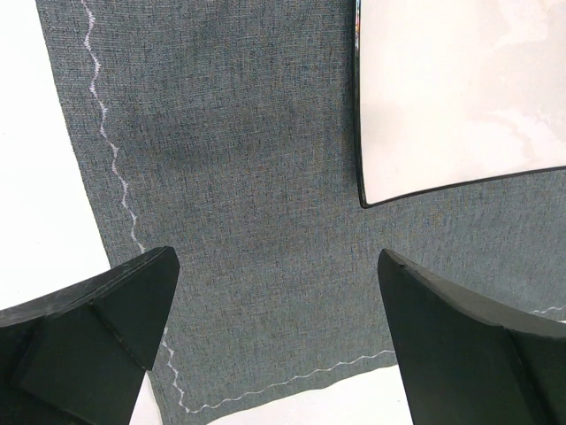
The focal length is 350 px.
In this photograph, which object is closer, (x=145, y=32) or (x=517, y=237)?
(x=145, y=32)

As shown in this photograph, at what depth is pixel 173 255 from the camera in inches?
5.90

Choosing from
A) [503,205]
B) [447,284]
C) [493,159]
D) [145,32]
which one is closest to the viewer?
[447,284]

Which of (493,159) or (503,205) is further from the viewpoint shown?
(503,205)

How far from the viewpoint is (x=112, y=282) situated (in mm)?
99

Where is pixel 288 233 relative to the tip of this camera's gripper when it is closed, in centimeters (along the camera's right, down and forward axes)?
(0.6, -0.4, 9.2)

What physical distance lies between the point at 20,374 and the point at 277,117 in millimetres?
172

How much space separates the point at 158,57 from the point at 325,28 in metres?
0.092

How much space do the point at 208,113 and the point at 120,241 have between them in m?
0.095

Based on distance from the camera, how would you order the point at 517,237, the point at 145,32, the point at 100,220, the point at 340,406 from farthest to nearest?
1. the point at 340,406
2. the point at 517,237
3. the point at 100,220
4. the point at 145,32

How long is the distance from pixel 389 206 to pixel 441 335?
176 millimetres

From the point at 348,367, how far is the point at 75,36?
0.321 metres

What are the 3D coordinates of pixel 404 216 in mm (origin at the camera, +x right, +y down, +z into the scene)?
(90, 1, 263)

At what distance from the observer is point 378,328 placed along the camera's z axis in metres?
0.311

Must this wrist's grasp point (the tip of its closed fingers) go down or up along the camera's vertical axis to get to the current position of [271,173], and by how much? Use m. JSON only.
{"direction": "up", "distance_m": 0.043}

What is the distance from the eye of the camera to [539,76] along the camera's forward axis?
235mm

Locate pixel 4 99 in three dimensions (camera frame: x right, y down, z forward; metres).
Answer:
(-0.138, -0.057, 0.167)

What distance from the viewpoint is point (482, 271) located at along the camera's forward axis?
0.316 m

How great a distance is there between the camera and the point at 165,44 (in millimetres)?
175

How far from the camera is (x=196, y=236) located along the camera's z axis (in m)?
0.225

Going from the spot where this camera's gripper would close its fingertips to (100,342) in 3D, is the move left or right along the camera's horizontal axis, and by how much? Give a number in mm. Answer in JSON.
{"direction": "left", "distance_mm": 45}

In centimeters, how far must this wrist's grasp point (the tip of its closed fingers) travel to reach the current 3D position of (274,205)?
8.4

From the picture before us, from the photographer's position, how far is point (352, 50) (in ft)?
0.645

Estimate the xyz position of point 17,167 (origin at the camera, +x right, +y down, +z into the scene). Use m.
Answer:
(-0.143, -0.025, 0.181)

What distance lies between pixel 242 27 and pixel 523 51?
18.4 cm

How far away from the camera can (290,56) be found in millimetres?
193

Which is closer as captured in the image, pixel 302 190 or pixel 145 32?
pixel 145 32
